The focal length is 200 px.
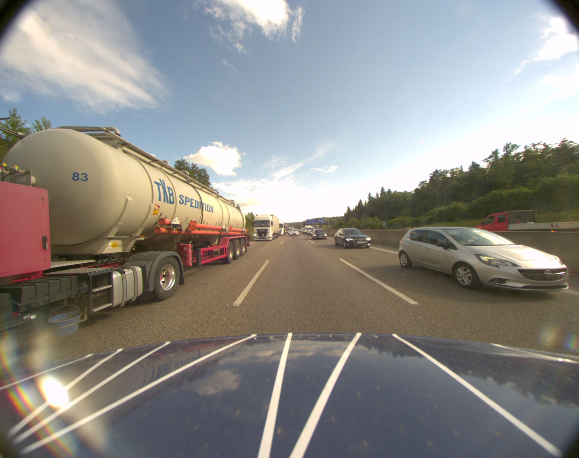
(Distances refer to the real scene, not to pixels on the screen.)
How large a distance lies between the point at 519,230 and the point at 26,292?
2431 centimetres

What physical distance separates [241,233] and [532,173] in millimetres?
104947

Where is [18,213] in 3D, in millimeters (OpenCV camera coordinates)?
(-3274, -217, 2447)

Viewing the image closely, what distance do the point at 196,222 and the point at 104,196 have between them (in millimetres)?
3337

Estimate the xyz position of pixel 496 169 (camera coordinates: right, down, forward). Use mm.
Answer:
(71471, -21282, 70734)

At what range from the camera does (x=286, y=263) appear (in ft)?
32.1

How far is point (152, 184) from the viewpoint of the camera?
15.6 feet

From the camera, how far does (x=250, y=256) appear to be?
13.0m

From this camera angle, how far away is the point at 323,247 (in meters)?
17.0

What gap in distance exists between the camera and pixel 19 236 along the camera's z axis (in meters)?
2.44

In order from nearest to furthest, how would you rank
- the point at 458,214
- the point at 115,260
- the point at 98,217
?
the point at 98,217 < the point at 115,260 < the point at 458,214

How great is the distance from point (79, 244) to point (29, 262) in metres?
1.08

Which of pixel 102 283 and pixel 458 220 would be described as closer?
pixel 102 283

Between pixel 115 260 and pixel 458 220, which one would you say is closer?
pixel 115 260

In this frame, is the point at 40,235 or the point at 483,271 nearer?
the point at 40,235

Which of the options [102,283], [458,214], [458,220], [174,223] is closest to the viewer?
[102,283]

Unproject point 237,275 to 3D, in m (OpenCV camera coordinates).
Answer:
(-1.99, 1.65, 7.61)

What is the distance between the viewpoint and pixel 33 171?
128 inches

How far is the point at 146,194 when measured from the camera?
441 cm

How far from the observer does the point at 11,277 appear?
236 cm

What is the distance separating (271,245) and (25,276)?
735 inches

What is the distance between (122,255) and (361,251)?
1251cm

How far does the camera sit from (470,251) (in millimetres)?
4986
